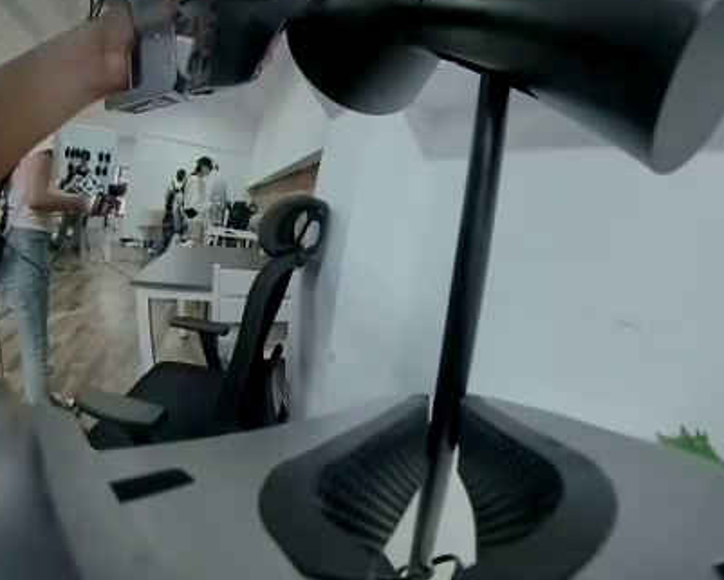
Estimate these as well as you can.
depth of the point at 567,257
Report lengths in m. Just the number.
0.363

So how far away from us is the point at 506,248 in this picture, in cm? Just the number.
47.3

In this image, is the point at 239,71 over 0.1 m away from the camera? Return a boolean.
true

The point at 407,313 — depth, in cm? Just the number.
75.7

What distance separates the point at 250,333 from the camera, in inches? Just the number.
24.0

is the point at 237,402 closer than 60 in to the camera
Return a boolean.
true

